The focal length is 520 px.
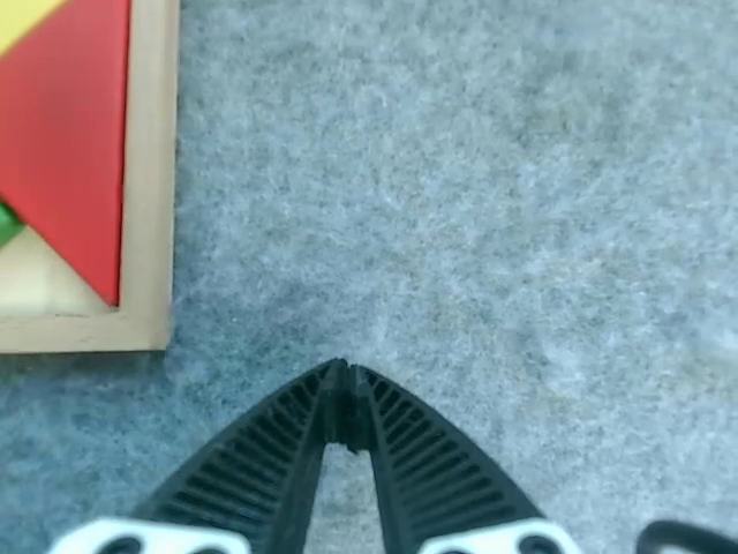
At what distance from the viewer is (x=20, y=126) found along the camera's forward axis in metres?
0.133

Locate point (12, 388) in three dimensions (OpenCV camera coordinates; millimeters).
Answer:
(-95, 28, 134)

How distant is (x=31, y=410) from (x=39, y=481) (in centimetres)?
1.8

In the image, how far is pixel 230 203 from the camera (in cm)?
14.2

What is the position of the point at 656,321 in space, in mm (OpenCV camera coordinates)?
(74, 12, 142)

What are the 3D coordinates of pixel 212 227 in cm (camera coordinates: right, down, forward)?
(-4.6, -1.3, 14.1)

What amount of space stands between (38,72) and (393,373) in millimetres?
121

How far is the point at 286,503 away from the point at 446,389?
0.062 meters

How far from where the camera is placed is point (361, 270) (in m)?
0.141

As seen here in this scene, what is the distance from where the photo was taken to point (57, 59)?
0.135 meters

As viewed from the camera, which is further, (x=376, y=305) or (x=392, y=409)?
(x=376, y=305)

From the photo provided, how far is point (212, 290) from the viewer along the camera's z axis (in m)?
0.139

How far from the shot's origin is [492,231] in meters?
0.144

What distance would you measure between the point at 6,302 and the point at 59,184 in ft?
0.112

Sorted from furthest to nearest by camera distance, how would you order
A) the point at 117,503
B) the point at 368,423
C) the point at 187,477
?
the point at 117,503
the point at 368,423
the point at 187,477

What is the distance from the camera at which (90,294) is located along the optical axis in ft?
0.445

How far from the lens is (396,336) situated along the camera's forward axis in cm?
13.9

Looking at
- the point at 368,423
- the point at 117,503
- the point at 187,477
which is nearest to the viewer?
the point at 187,477

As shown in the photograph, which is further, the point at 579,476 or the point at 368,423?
the point at 579,476

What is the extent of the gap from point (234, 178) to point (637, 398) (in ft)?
0.406

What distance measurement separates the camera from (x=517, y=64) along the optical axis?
0.150 metres

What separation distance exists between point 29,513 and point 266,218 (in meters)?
0.095
